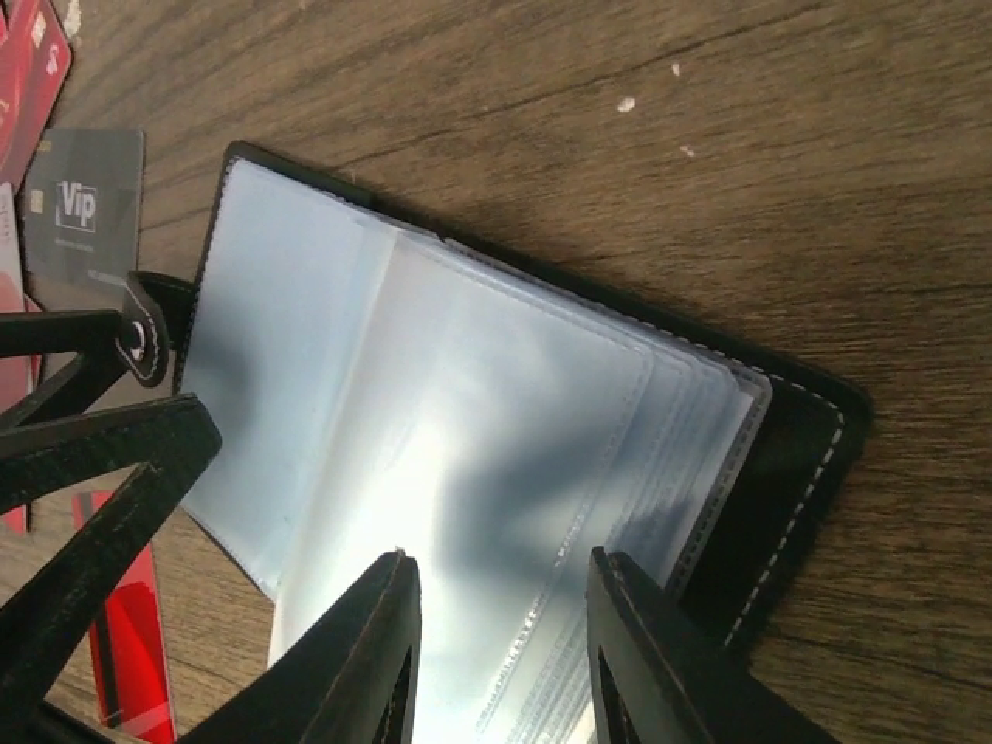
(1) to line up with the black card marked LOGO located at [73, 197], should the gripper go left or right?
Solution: left
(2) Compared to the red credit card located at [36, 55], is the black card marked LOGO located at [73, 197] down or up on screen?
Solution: down
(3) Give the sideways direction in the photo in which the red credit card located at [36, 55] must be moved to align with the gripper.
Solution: right
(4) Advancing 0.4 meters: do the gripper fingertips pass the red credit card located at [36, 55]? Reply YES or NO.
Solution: YES.
